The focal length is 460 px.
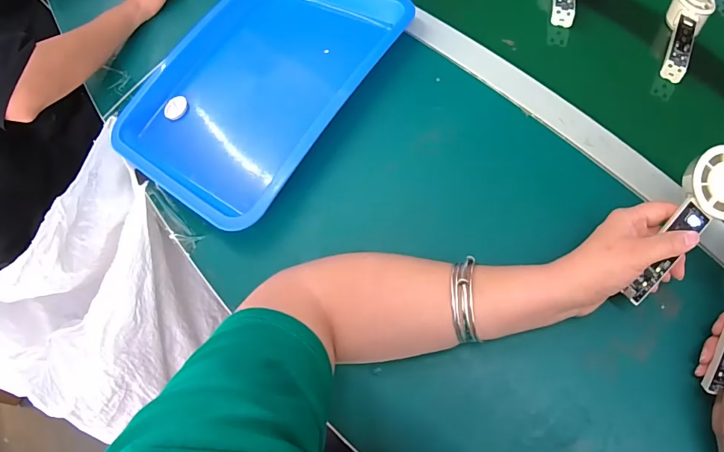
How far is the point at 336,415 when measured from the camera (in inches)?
14.39

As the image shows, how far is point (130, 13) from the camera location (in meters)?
0.593

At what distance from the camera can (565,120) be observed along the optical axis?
1.416 ft

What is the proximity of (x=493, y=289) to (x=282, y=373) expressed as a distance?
0.167m

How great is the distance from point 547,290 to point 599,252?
0.050 m

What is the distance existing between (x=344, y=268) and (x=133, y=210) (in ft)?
0.991

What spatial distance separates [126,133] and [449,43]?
413mm

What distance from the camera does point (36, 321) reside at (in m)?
0.617

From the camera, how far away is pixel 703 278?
33.9 cm

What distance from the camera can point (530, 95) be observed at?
44.8 centimetres

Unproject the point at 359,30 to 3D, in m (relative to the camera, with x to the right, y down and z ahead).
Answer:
(-0.009, -0.234, 0.518)

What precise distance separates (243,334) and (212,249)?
0.207 metres

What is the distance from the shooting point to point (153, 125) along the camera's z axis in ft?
1.702

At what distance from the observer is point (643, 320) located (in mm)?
344

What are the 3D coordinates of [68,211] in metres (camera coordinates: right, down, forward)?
(-0.353, -0.012, 0.466)

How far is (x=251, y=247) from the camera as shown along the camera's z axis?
444 mm

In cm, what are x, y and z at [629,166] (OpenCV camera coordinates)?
(26.5, -5.9, 39.9)
